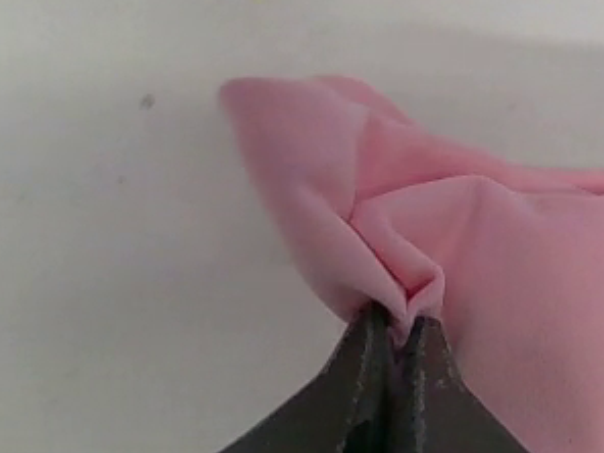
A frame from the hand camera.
what is distance of the surface at [345, 386] to the camera
Measure in cm.
Answer: 10.6 cm.
between the surface at [33, 170] and the surface at [523, 378] which is further from camera
Answer: The surface at [33, 170].
Tell me how far it is between the surface at [584, 278] and the surface at [66, 196]. Measure in cm.
Answer: 13.8 cm.
Estimate the camera's range to the surface at [584, 278]. Measure in cm.
Answer: 16.3 cm.
depth of the surface at [123, 180]
Measure in cm.
Answer: 23.0 cm.
Compute the depth of the surface at [66, 196] in camera coordinates. Measure in cm.
Answer: 22.6 cm.
The surface at [533, 245] — depth, in cm?
Answer: 15.8 cm.
